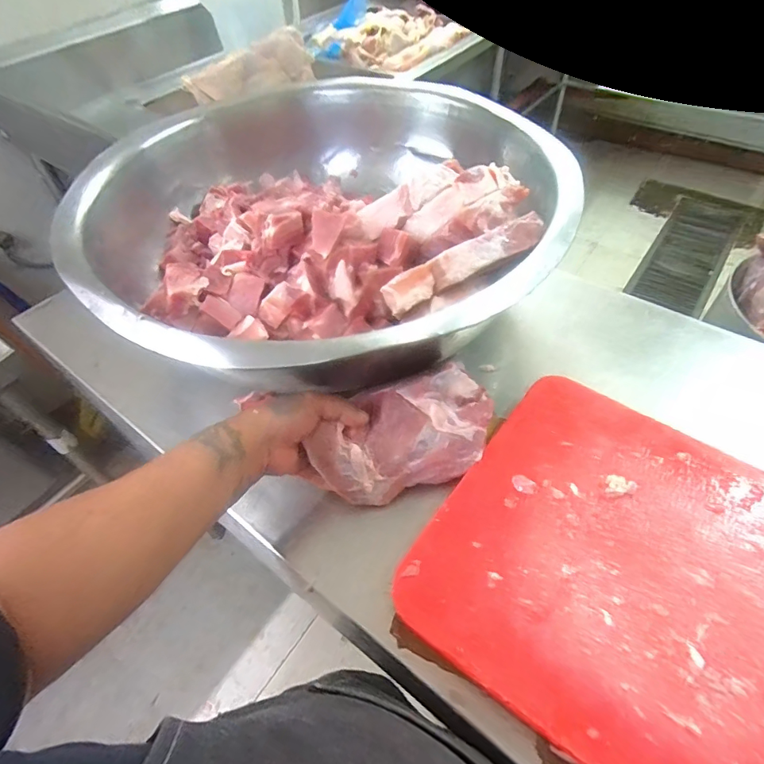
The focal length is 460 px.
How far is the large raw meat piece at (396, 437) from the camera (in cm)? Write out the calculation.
Edges: (310, 465), (491, 399)
Real span ≈ 20.7 cm
Span in the image = √((491 - 310)² + (465 - 399)²) = 193 px
Depth = focal length × real span / span in the image = 460 × 20.7 / 193 = 49.3 cm
